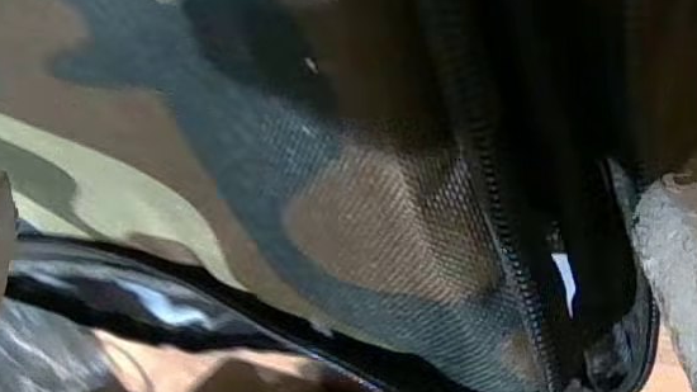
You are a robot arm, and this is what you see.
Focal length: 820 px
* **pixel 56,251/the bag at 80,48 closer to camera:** The bag at 80,48
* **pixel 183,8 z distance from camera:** 0.146 m
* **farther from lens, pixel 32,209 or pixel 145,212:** Pixel 32,209
